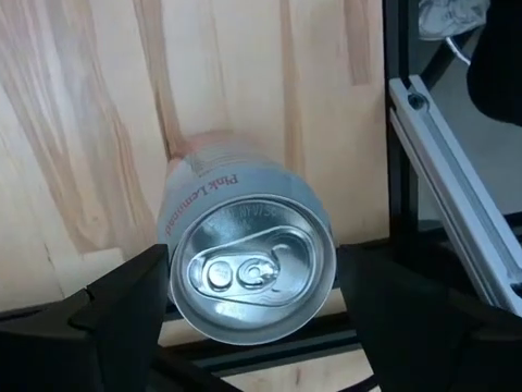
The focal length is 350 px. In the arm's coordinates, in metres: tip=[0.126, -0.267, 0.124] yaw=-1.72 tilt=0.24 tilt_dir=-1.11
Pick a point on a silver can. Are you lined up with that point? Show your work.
Silver can: at (244, 261)
Going straight down, the gripper lands at: (244, 247)
Gap right in the picture ≈ 0.001 m
Gap up in the picture ≈ -0.006 m
Picture right, in the arm's axes = (cos(yaw), sin(yaw)) = (cos(-1.72), sin(-1.72)) = (-0.149, -0.989)
Picture up, in the arm's axes = (-sin(yaw), cos(yaw)) = (0.989, -0.149)
Move = gap right · picture right + gap up · picture up = 0.001 · (-0.149, -0.989) + (-0.006) · (0.989, -0.149) = (-0.006, 0.000) m
Goal = tip + move = (0.126, -0.267) + (-0.006, 0.000) = (0.120, -0.267) m
Length of the move = √((-0.006)² + 0.000²) = 0.006 m
Lined up (within 0.02 m)? 0.006 < 0.02, so yes
